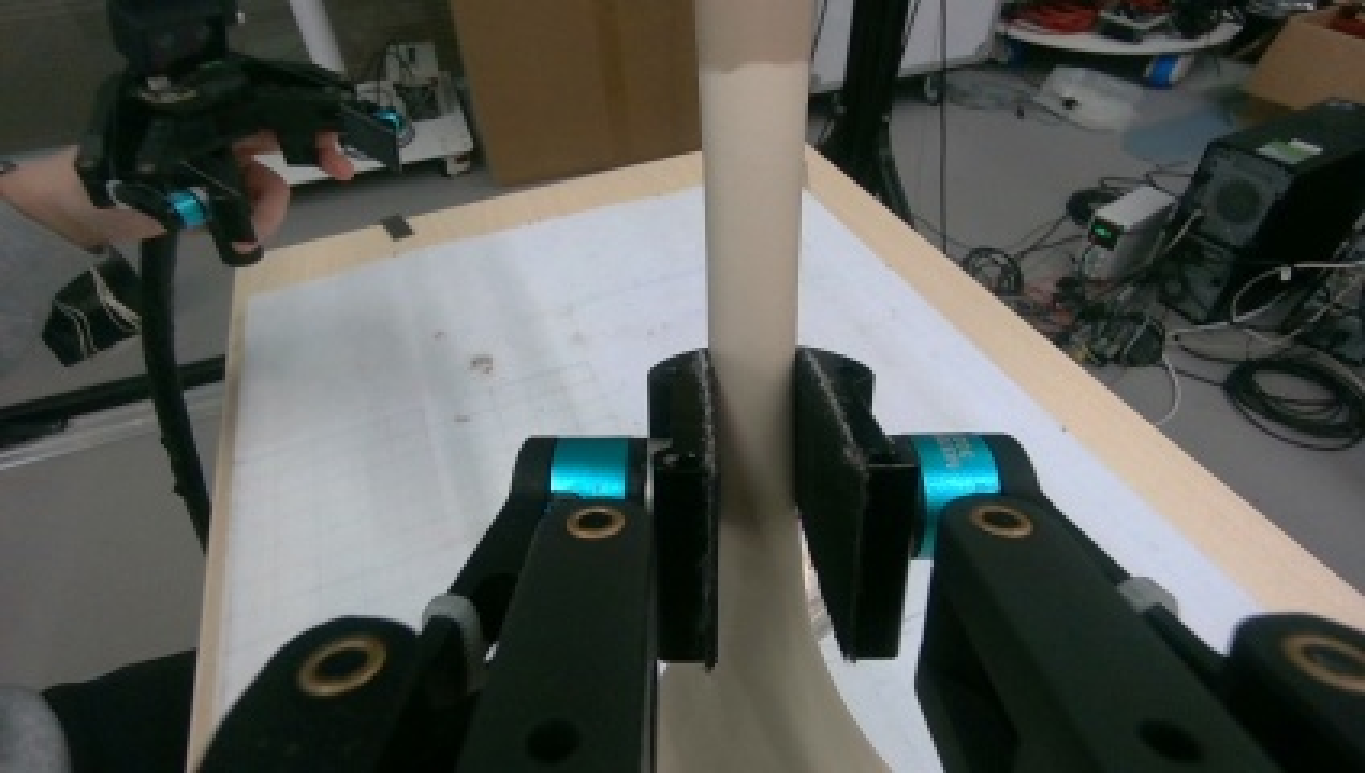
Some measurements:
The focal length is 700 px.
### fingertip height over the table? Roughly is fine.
approx. 26cm

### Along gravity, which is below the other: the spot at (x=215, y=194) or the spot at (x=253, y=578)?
the spot at (x=253, y=578)

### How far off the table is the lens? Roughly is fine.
approx. 34cm

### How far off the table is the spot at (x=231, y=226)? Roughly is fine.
approx. 19cm

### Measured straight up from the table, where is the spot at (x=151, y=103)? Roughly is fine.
approx. 22cm

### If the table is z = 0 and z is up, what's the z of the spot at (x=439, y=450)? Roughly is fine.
approx. 0cm

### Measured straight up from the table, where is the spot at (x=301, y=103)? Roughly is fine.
approx. 21cm

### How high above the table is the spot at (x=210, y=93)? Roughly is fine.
approx. 22cm

